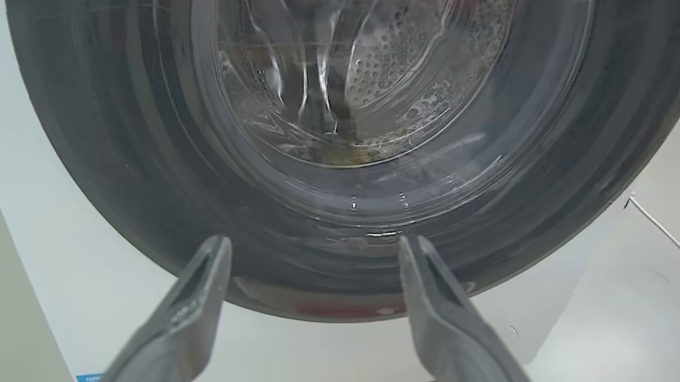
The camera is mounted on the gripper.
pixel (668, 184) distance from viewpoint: 1.422 m
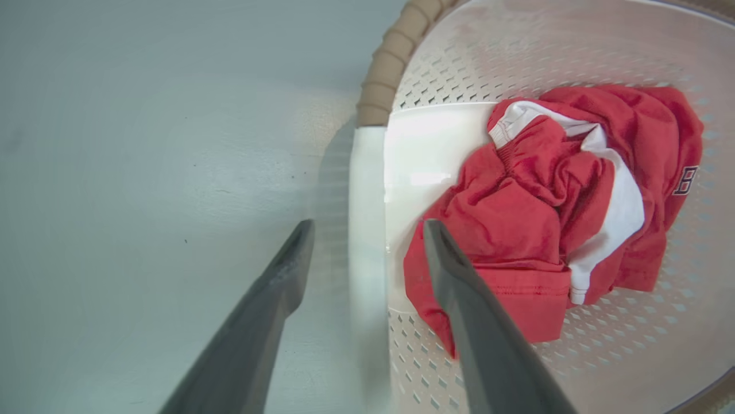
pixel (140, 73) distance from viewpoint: 0.188 m
